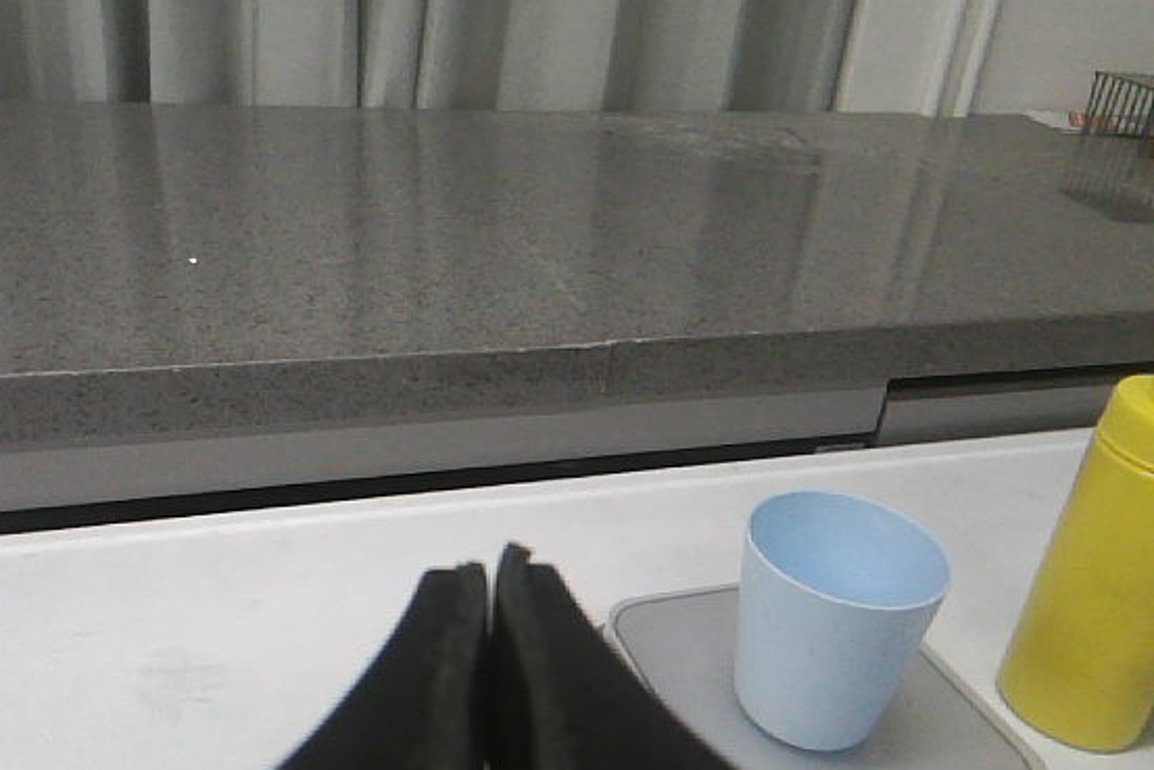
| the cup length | 10 cm. |
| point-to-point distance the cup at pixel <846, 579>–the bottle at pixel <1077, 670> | 13 cm. |
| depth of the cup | 41 cm. |
